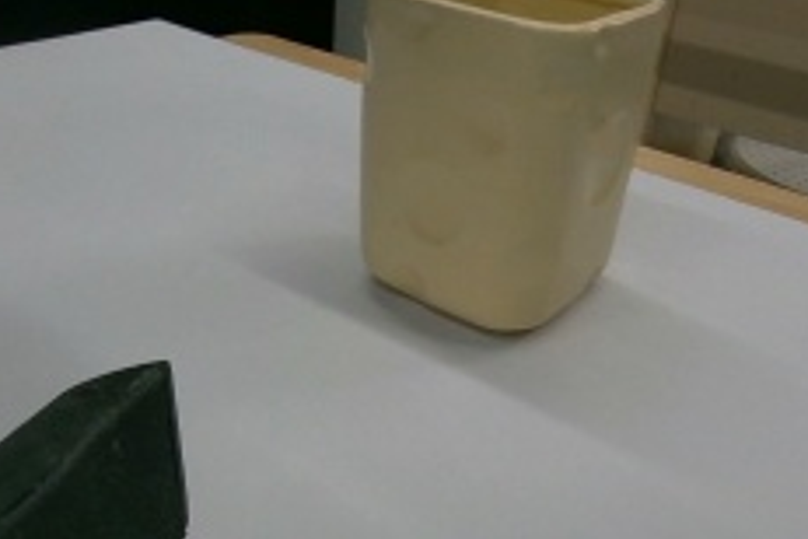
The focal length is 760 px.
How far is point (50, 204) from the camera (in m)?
0.335
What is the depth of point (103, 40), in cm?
54.4
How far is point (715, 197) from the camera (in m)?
0.398
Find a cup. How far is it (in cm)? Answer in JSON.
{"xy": [515, 47], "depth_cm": 21.3}
